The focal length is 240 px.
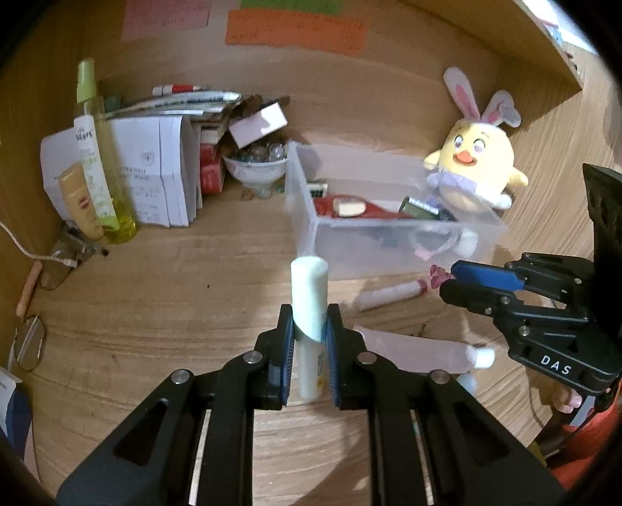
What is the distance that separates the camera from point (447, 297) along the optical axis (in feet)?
0.46

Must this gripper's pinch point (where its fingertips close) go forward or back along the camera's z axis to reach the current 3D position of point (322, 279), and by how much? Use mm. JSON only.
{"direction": "back", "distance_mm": 32}

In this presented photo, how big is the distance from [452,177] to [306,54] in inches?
11.78

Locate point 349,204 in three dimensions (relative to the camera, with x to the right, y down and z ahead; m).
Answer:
(0.034, -0.042, 0.208)

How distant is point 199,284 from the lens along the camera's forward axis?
8.05 inches

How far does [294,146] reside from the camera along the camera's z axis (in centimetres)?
26.4

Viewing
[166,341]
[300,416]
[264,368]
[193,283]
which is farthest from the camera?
[193,283]

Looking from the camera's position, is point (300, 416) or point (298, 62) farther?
point (298, 62)

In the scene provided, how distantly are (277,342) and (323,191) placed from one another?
0.25 m

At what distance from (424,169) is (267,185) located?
9.44 inches

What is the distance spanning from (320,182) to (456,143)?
0.881ft

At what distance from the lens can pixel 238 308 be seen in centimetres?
19.4

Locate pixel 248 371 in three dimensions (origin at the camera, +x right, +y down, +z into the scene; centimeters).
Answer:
(-2.1, 4.0, 7.2)

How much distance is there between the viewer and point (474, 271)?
5.65 inches

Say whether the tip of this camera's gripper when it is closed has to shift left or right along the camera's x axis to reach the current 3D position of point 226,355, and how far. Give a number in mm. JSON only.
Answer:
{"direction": "left", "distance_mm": 64}

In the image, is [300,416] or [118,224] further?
[118,224]

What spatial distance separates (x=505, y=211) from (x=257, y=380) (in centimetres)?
52.0

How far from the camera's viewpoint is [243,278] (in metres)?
0.22

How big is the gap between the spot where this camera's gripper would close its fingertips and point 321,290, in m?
0.04

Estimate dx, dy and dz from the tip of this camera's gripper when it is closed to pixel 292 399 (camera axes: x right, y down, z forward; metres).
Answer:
(-0.013, 0.069, 0.015)

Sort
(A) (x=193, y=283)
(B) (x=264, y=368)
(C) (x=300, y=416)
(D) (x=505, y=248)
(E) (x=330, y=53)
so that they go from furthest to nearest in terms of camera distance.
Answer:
1. (D) (x=505, y=248)
2. (E) (x=330, y=53)
3. (A) (x=193, y=283)
4. (C) (x=300, y=416)
5. (B) (x=264, y=368)

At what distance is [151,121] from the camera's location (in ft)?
0.54

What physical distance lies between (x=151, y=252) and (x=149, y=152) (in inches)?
4.25

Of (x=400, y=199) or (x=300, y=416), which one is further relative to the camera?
(x=400, y=199)

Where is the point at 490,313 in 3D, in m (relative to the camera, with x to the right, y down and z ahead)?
(0.108, 0.037, 0.112)

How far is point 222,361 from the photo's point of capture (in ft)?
0.52

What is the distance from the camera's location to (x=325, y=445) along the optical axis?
122mm
